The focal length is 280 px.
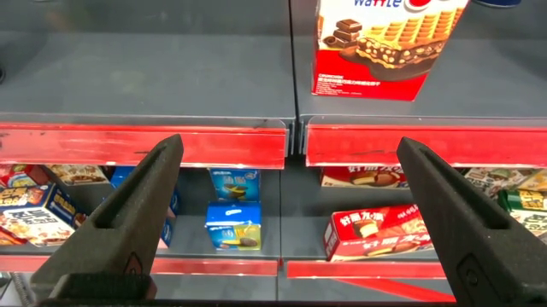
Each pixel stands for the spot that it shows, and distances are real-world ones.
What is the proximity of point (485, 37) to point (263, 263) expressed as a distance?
0.515m

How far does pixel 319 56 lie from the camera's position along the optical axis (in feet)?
0.755

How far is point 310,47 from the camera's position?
31.3 cm

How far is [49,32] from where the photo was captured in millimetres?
338

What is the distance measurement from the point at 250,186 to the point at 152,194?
1.626ft

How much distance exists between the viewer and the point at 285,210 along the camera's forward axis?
0.630 metres

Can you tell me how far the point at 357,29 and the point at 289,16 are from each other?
0.173 meters

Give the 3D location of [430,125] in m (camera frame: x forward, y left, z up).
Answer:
(0.250, -0.141, 0.025)

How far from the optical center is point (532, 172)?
51.3cm

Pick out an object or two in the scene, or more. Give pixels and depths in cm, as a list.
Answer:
- red-and-white wafer box (389, 43): 21.5 cm

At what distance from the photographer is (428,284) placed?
65.7cm

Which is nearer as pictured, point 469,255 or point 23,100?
point 469,255

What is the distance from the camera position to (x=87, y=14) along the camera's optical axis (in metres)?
0.362

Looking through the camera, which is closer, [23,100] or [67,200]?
[23,100]

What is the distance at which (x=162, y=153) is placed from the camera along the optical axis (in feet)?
0.350

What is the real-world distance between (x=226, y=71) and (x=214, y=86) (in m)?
0.026

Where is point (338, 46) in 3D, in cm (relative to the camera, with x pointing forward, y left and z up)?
(22.1, -5.2, 8.5)

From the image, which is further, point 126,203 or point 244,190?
point 244,190
